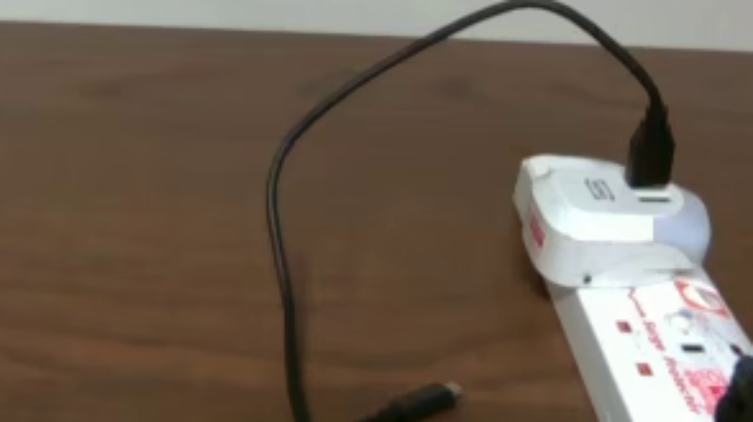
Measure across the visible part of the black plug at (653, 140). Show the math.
Actual size ≈ 3.3 cm
Opposite edges: (645, 187), (659, 106)
Size in the image = √((659 - 645)² + (187 - 106)²) = 82 px
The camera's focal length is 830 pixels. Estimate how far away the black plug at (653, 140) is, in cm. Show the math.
Depth = focal length × actual size / size in the image = 830 × 3.3 / 82 = 33.4 cm
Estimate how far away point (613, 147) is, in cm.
47.5
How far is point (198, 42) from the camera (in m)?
0.587
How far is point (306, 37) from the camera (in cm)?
60.0
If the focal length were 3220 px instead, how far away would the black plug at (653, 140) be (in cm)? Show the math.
Depth = focal length × actual size / size in the image = 3220 × 3.3 / 82 = 129.6 cm
